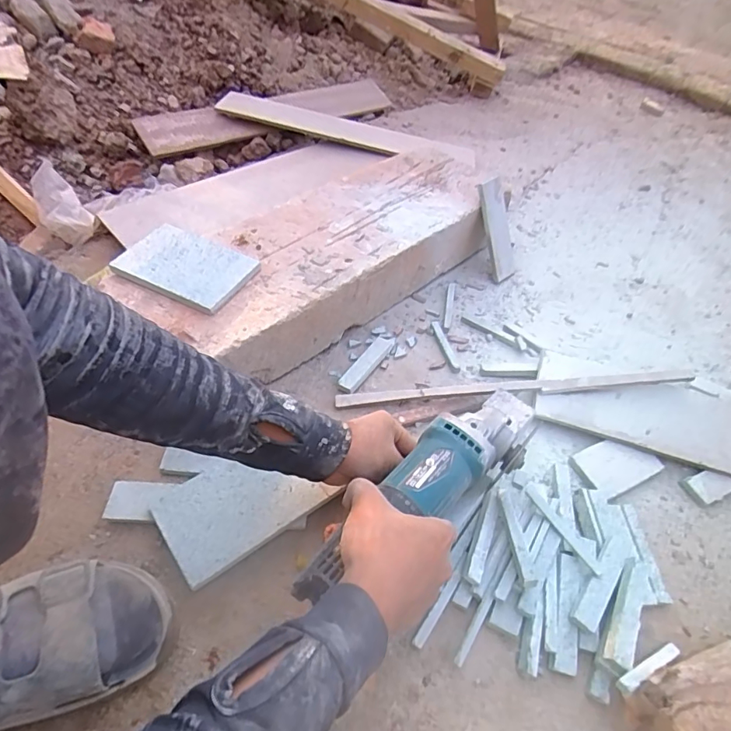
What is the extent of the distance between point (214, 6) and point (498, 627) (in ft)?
4.67

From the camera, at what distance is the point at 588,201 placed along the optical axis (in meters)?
1.00

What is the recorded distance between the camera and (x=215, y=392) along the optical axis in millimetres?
358

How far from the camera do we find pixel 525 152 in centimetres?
113.2

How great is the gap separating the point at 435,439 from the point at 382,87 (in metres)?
1.22

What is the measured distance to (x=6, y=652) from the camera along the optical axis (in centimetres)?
35.7

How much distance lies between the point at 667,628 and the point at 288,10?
163.3cm

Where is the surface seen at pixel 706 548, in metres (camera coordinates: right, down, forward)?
(0.364, 0.195, 0.514)

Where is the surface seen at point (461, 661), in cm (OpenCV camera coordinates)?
(8.3, 25.5, 41.4)

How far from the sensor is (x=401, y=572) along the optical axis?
11.93 inches

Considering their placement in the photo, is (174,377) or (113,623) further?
(113,623)

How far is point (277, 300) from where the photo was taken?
1.885 ft

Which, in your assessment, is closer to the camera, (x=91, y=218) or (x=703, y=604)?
(x=703, y=604)

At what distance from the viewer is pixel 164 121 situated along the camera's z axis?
978 millimetres

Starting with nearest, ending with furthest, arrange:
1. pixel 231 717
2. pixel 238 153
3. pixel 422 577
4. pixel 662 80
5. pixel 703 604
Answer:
pixel 231 717, pixel 422 577, pixel 703 604, pixel 238 153, pixel 662 80

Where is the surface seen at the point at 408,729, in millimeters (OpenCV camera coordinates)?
(35, 295, 391)

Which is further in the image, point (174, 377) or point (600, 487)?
point (600, 487)

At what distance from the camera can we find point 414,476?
1.304 ft

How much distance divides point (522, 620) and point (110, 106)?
1.11 metres

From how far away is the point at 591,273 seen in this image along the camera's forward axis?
0.82m

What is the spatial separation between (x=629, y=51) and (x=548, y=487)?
1689 millimetres

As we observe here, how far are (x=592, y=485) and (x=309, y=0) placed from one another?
142.4 cm

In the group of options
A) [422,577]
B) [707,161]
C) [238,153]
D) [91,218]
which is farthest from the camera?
[707,161]
